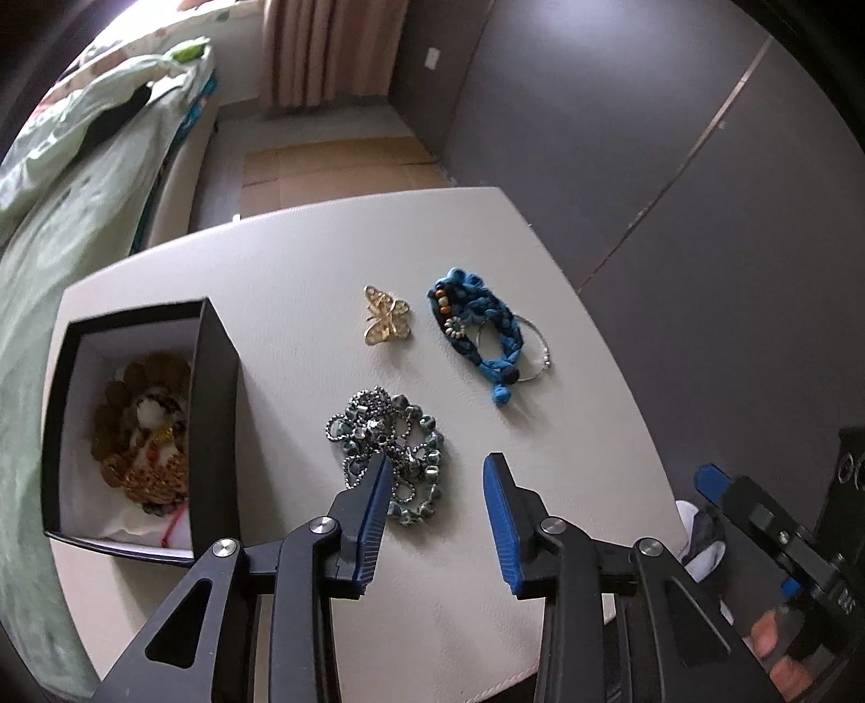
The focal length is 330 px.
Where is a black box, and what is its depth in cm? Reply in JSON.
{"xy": [203, 330], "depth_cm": 11.7}
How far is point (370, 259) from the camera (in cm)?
22.1
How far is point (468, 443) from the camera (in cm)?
18.3
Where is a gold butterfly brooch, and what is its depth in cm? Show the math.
Location: (388, 311)
Edge pixels: (370, 315), (408, 315)
Size in pixels = 408 − 370 = 38 px
Physical size ≈ 2.4 cm
Distance = focal length × physical size ÷ size in pixels = 330 × 2.4 ÷ 38 = 20.8 cm
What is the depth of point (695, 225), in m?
0.36
